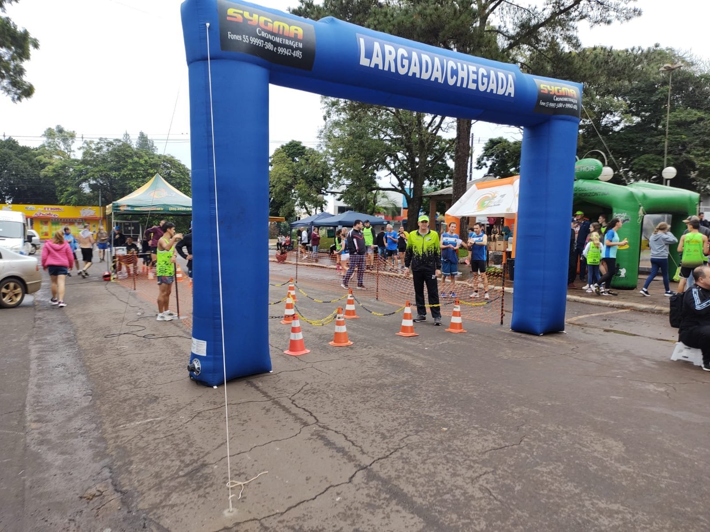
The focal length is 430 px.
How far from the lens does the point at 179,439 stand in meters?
3.49

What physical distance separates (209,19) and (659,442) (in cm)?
546

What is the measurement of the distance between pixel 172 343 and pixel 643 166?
93.5 feet

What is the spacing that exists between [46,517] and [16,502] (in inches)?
12.7

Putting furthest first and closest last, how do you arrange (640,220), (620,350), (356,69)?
(640,220), (620,350), (356,69)

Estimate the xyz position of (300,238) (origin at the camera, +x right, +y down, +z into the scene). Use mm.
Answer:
(-3698, -1917, 29543)

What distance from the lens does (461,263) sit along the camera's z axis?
1983 centimetres

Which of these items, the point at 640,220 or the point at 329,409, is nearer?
the point at 329,409

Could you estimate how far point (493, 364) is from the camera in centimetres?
547

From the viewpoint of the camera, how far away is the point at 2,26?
50.8ft

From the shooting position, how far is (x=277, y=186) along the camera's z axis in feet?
129

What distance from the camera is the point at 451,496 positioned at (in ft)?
8.96

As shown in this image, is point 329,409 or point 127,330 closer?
point 329,409

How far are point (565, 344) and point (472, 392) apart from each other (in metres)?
2.79

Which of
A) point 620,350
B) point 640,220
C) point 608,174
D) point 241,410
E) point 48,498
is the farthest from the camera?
point 608,174

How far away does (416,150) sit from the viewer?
89.6 ft

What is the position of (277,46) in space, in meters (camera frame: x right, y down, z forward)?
(-0.82, -2.30, 4.53)

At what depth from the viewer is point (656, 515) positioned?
2.55m

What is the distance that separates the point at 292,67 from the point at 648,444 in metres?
4.84

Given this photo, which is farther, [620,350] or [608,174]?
[608,174]

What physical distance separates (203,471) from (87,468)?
0.85m

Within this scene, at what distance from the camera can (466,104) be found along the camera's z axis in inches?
237

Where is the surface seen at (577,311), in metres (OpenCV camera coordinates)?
(4.82, 0.98, 9.37)
